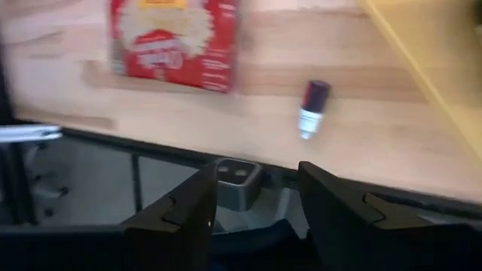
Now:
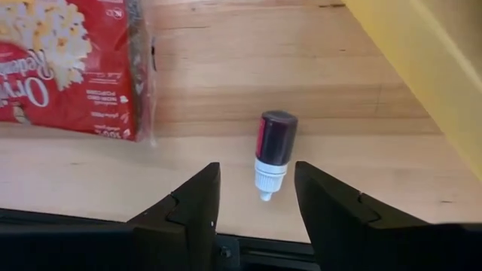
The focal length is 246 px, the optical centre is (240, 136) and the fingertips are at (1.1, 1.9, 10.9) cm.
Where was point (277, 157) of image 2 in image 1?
[316, 107]
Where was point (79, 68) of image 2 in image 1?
[202, 46]
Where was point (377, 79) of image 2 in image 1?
[388, 63]
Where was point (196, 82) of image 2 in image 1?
[267, 60]
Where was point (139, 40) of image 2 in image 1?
[239, 32]
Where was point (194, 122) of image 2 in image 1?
[263, 85]
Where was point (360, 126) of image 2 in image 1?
[373, 93]
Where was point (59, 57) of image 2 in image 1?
[193, 39]
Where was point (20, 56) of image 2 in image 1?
[169, 38]
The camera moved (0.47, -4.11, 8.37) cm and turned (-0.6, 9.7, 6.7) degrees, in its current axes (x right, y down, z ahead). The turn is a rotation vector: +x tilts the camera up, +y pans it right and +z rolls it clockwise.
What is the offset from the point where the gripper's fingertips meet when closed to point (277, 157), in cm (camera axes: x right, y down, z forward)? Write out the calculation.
Same point in image 1: (316, 107)
Lens distortion: small
Without the rotation = (316, 107) rotated by (0.6, -9.7, -6.7) degrees = (269, 99)
Shift in y = 99 - 157 = -58 px
Pixels from centre = 99 - 136 = -37 px
Depth = (focal length * move down - pixels from centre * move ahead) / shift = (246 * (-4.11) - (-37) * 8.37) / (-58) = (-1011.06 - (-309.69)) / (-58) = -701.37 / (-58) = 12.1 cm
Right of the camera = (x - centre x) * depth / focal length = (277 - 240) * 12.1 / 246 = 1.8 cm
Down from the camera = (y - centre y) * depth / focal length = (157 - 136) * 12.1 / 246 = 1.0 cm
From the fingertips = (right, down, depth) - fingertips = (1.8, 1.0, 12.1) - (1.1, 1.9, 10.9) = (0.7, -0.9, 1.2) cm
Between the fingers? maybe
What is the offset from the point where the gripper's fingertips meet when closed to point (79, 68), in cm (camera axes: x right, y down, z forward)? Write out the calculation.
Same point in image 1: (202, 46)
Lens distortion: small
Without the rotation = (202, 46) rotated by (0.6, -9.7, -6.7) degrees = (146, 47)
Shift in x = 146 - 79 = 67 px
Pixels from centre = 146 - 240 = -94 px
Depth = (focal length * move right - pixels from centre * move ahead) / shift = (246 * 0.47 - (-94) * 8.37) / 67 = (115.62 - (-786.78)) / 67 = 902.4 / 67 = 13.5 cm
Right of the camera: about -9.0 cm
Down from the camera: about -3.7 cm
From the fingertips = (right, down, depth) - fingertips = (-9.0, -3.7, 13.5) - (1.1, 1.9, 10.9) = (-10.1, -5.6, 2.6) cm
Between the fingers? no
